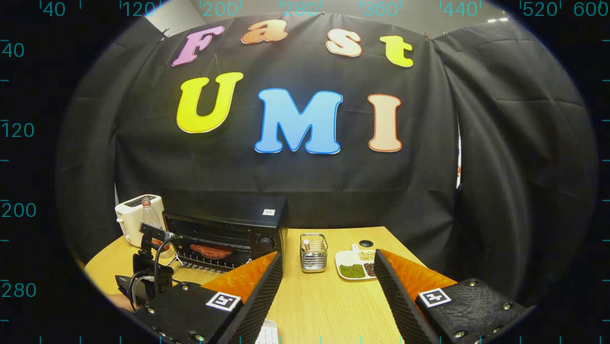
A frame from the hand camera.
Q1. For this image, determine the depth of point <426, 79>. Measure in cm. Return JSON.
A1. {"value_cm": 67.4}

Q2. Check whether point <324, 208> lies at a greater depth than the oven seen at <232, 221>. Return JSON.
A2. {"value": true}

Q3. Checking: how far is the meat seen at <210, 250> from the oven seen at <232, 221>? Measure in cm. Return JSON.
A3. {"value_cm": 14.2}

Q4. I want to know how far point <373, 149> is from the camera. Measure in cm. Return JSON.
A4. {"value_cm": 69.5}

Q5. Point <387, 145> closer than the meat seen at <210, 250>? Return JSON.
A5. {"value": false}

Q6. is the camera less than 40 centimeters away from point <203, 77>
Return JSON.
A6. {"value": false}

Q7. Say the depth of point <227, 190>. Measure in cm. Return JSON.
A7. {"value_cm": 70.6}

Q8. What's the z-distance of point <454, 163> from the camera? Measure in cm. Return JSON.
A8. {"value_cm": 66.5}

